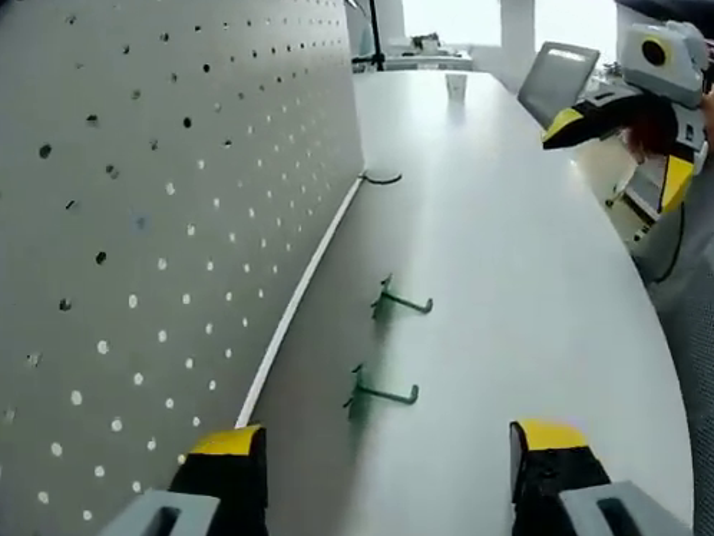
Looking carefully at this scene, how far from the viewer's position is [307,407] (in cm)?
19.5

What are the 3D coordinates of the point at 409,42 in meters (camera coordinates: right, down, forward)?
(0.578, -2.896, 3.046)

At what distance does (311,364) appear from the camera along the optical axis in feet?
0.726

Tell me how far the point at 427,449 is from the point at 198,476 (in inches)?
5.64

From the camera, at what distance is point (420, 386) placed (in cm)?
19.4

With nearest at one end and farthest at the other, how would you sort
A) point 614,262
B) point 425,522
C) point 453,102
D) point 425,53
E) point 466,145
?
point 425,522
point 614,262
point 466,145
point 453,102
point 425,53

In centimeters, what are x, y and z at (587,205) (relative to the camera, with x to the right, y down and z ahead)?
(31.3, -9.3, 32.5)

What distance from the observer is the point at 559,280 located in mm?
240

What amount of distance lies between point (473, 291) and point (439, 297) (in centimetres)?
3.2

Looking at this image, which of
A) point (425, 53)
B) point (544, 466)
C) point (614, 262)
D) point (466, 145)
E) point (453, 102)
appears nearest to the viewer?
point (544, 466)

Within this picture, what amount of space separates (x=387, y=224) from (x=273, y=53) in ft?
0.715

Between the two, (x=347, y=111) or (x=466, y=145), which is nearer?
(x=347, y=111)

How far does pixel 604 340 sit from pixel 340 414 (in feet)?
0.723

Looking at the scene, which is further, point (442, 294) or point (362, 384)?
point (442, 294)

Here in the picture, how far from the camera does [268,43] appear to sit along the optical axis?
0.173 meters

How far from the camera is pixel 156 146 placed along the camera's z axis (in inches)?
4.43

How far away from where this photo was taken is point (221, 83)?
144mm

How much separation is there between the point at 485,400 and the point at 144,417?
8.05 inches

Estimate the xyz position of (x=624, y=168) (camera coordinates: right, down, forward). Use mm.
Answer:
(2301, -943, 1781)

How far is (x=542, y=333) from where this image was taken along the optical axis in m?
0.205

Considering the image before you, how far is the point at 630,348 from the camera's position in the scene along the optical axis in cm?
17.1

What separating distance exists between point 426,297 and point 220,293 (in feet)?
0.538
